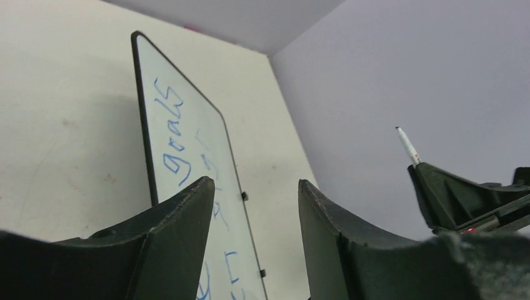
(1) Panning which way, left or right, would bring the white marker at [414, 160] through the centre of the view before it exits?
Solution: Right.
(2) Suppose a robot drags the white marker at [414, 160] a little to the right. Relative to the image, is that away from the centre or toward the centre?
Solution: Away from the centre.
